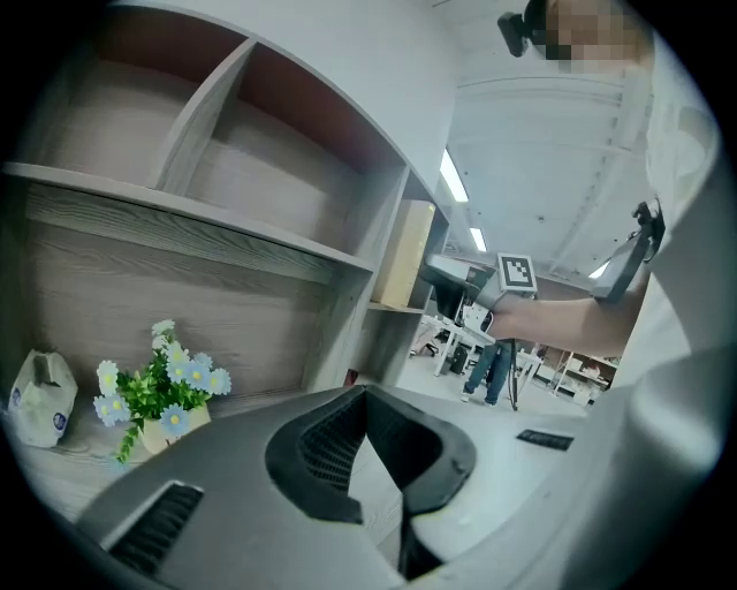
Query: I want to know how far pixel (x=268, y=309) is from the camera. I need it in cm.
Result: around 31.3 centimeters
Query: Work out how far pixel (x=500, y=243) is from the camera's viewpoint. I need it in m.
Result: around 3.781 meters
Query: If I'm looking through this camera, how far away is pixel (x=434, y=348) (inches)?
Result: around 132.8 inches
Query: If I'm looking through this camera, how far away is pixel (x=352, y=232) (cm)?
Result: around 35.6 centimeters
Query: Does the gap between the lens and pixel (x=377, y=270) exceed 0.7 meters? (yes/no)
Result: no
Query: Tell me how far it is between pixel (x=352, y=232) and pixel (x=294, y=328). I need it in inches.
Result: around 9.8 inches
